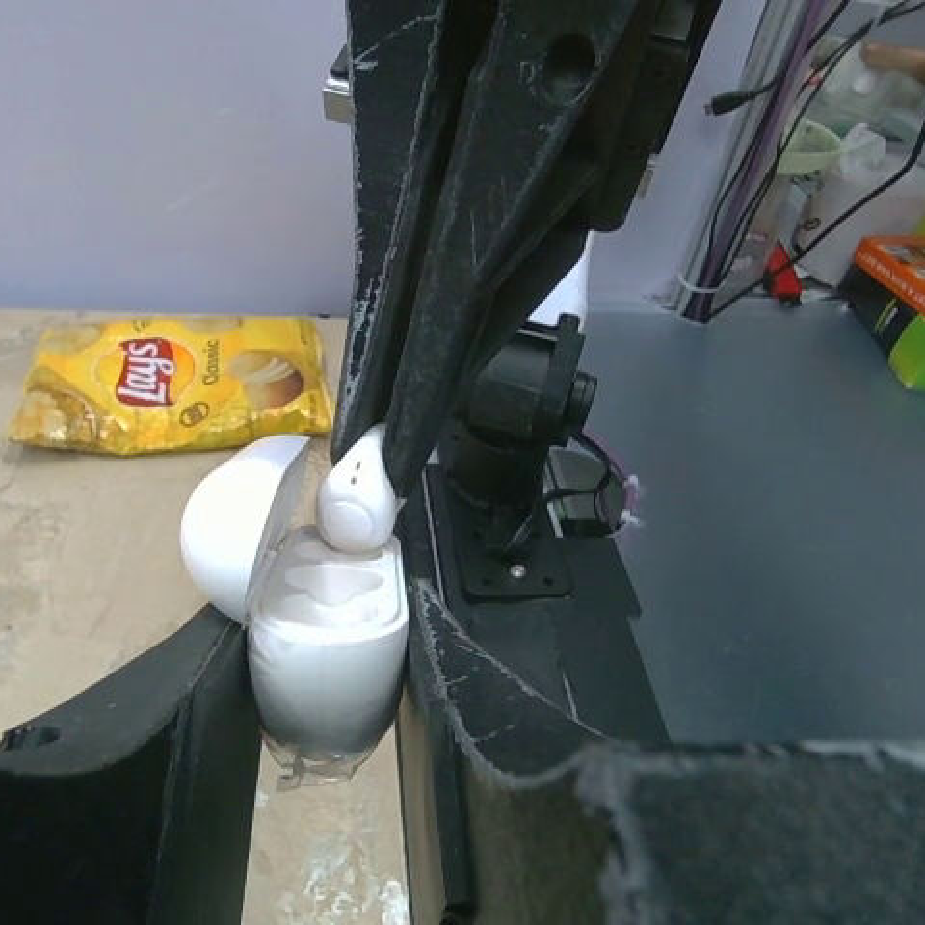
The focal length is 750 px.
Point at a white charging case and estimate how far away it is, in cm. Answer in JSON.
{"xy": [326, 611], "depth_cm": 10.9}
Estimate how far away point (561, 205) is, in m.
0.146
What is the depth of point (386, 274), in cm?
13.2
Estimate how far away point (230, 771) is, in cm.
9.7
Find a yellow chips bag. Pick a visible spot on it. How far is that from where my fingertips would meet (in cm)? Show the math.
Where the fingertips would meet: at (332, 593), depth: about 14.8 cm
Yellow chips bag: at (145, 384), depth: about 59.8 cm
Forward = object depth - fingertip depth = 59.8 - 14.8 = 45.0 cm
Right of the fingertips: about -17.4 cm
Down from the fingertips: about -9.2 cm
Total distance = sqrt(forward^2 + right^2 + down^2) = sqrt(45.0^2 + (-17.4)^2 + (-9.2)^2) = 49.1 cm
